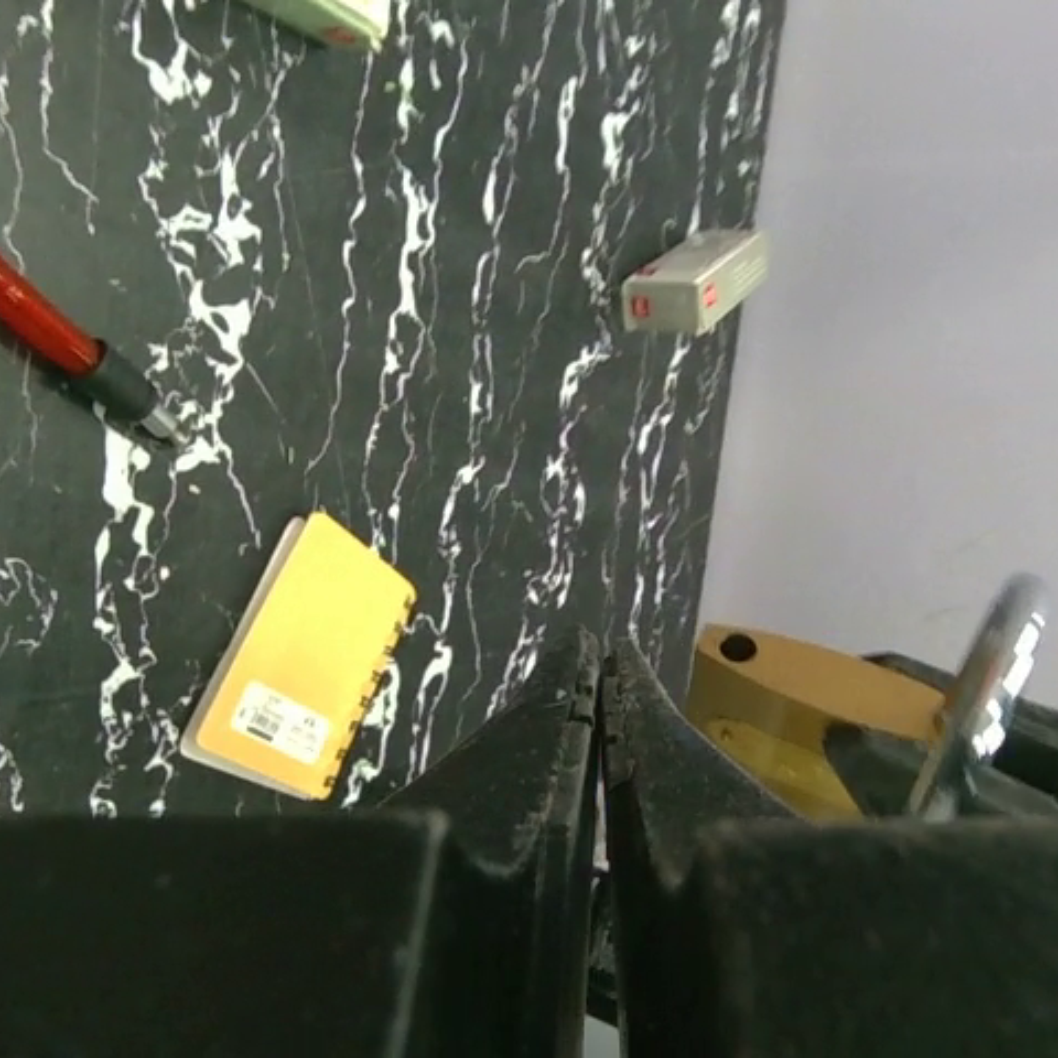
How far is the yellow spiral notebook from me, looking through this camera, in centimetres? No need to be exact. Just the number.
39
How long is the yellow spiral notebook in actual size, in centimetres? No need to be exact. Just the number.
11
